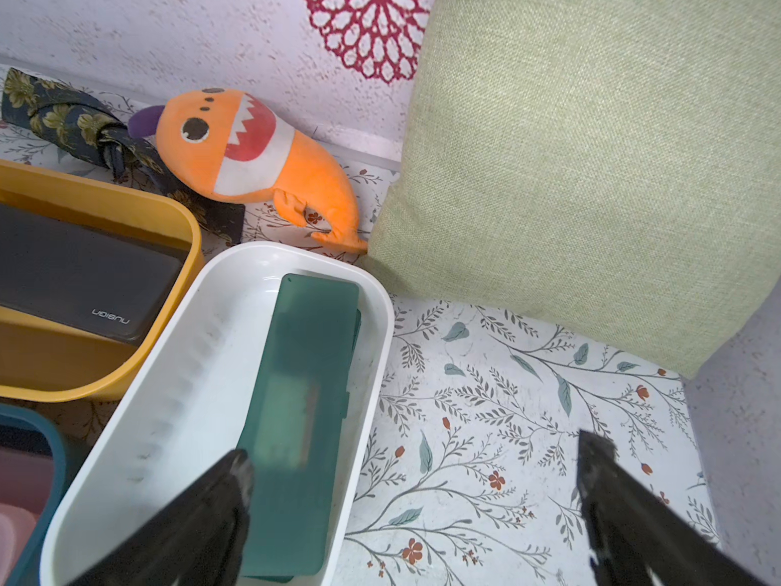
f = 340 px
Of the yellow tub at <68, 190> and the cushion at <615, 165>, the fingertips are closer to the cushion.
